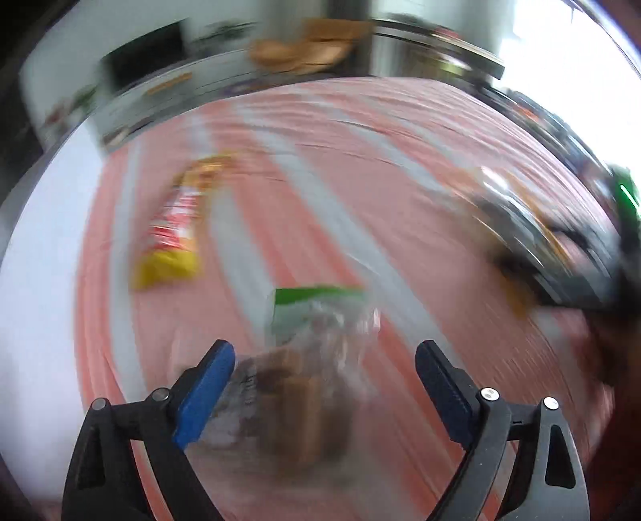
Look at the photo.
For this image, determine the depth of point (375, 74). Give it in cm. Answer in JSON. -> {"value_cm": 174.2}
Give me the range from the camera to point (150, 346). Give it in cm. Answer in JSON. -> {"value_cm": 14.3}
Determine whether point (472, 138) or point (129, 282) is closer to the camera. Answer in JSON. -> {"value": "point (129, 282)"}
Is point (333, 279) set back farther from the camera than point (330, 79)? Answer in JSON. -> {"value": false}
From the camera, how far is point (300, 67) (cm)? Answer in JSON. -> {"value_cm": 125.7}
What is the Euclidean distance between point (472, 138) and point (150, 346) (cm)? Answer in JSON. -> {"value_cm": 48.8}
how far is point (129, 282) from point (375, 74) in real life
Give it in cm. Answer in JSON. -> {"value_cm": 257.3}
Roughly how far is point (300, 67) from point (333, 279) in the actual scene (cm)? Answer in JSON. -> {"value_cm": 181.1}
